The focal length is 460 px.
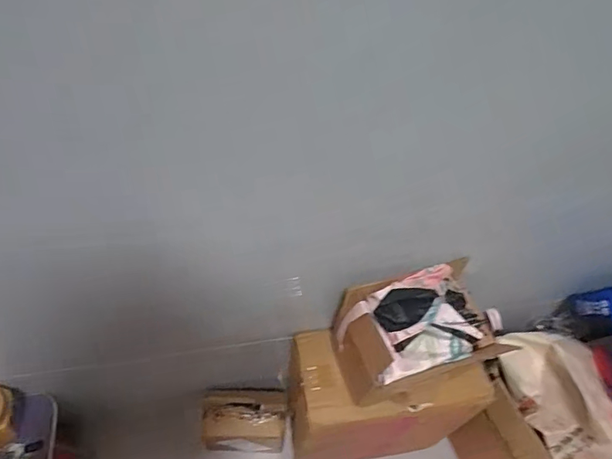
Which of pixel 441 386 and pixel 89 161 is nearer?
pixel 89 161

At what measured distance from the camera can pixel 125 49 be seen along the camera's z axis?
30.5 centimetres

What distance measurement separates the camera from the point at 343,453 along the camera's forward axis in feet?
3.473

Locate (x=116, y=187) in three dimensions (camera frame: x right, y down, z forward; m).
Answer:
(-0.203, -0.045, 0.493)

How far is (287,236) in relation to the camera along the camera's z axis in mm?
646

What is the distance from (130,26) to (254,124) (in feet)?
0.590

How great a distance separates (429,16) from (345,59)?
0.253 feet

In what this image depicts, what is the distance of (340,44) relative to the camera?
0.372m

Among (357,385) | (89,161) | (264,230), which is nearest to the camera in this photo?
(89,161)

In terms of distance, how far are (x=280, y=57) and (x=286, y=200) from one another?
0.231m

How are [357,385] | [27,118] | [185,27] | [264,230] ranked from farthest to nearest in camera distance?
1. [357,385]
2. [264,230]
3. [27,118]
4. [185,27]

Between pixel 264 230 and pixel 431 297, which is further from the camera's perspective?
pixel 431 297

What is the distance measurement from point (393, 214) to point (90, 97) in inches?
16.36

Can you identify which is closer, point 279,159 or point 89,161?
point 89,161

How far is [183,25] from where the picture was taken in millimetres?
282

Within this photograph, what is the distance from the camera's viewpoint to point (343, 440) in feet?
3.197

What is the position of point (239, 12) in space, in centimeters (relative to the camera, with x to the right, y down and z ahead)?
(-4.0, -13.3, 28.1)

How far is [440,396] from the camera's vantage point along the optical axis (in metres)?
0.823

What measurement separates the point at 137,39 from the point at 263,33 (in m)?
0.083

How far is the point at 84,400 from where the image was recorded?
0.957 m

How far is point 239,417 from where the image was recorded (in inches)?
40.13

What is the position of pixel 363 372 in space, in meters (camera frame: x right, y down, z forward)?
(0.096, 0.238, 0.764)

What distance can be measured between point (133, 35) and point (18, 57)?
0.093 metres
